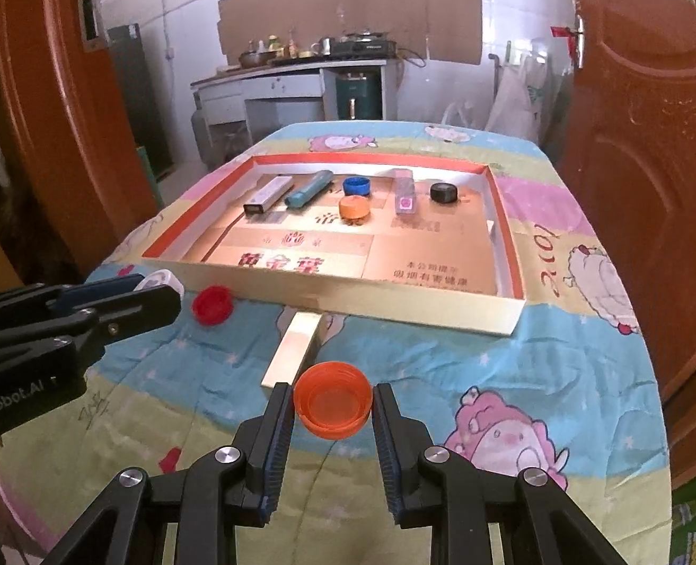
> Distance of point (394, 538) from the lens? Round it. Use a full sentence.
In this image, the depth of point (394, 538) is roughly 11 centimetres.
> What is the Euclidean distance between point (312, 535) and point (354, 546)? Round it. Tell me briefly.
Between point (312, 535) and point (354, 546), the distance is 2 centimetres.
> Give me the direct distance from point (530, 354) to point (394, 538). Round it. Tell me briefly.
As the crow flies, point (530, 354) to point (394, 538) is 14 centimetres.
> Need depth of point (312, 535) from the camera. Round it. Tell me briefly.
Looking through the camera, point (312, 535) is about 12 centimetres away.
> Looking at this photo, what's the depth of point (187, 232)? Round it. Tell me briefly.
The photo places point (187, 232) at a depth of 30 centimetres.
